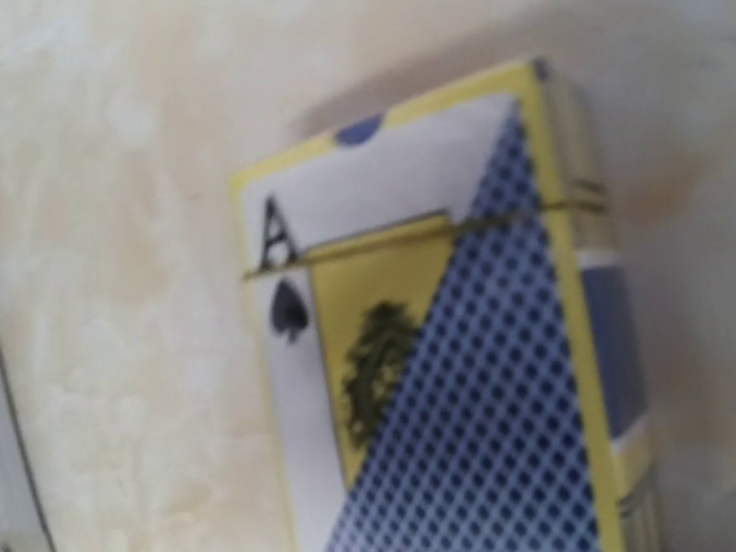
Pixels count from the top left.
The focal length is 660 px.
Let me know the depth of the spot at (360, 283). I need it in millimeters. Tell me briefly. In camera coordinates, the spot at (360, 283) has a depth of 108 mm.
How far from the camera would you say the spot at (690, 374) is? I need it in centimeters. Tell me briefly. In this image, the depth of the spot at (690, 374) is roughly 9.7 cm.
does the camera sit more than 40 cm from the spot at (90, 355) No.
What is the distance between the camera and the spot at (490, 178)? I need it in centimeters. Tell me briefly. Relative to the camera, the spot at (490, 178) sits at a depth of 9.5 cm.
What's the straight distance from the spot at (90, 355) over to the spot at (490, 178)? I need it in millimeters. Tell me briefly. Measured point to point, the spot at (90, 355) and the spot at (490, 178) are 145 mm apart.
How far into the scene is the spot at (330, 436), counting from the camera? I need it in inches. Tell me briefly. The range from the camera to the spot at (330, 436) is 4.4 in.
